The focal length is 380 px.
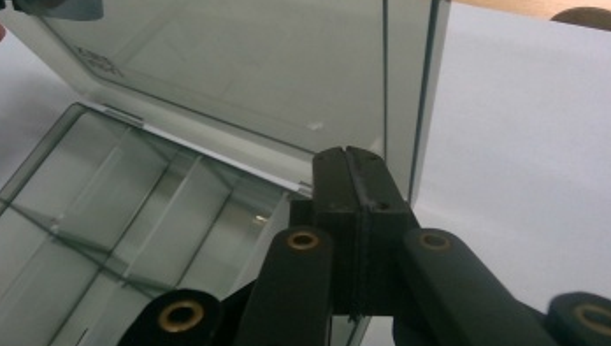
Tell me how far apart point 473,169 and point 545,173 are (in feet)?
0.110

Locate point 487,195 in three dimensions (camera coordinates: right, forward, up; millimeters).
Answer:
(90, 188, -11)

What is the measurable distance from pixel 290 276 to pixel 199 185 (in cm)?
13.6

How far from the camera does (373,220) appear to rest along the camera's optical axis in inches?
3.08

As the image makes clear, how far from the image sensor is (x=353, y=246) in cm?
7.9

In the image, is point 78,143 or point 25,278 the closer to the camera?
point 25,278

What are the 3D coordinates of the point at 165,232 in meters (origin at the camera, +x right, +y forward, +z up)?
(-0.063, 0.175, -0.027)

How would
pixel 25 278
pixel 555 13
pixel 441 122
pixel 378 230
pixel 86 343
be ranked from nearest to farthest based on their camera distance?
pixel 378 230 → pixel 86 343 → pixel 25 278 → pixel 441 122 → pixel 555 13

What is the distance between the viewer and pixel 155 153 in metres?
0.218

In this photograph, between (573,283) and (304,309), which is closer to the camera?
(304,309)

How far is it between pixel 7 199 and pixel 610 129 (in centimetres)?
31.4

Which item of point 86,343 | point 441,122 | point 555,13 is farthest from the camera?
point 555,13

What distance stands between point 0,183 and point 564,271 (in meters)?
0.335

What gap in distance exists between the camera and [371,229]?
0.257ft

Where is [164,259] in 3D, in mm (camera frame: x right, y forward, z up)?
(-66, 180, -40)

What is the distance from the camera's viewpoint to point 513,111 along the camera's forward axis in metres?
0.205

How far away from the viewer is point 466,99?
0.702 feet

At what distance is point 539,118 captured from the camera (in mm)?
200

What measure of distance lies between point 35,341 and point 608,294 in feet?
0.875

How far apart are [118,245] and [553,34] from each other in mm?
280

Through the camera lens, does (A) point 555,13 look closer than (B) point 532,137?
No

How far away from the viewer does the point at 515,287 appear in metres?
0.169

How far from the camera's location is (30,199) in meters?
0.210
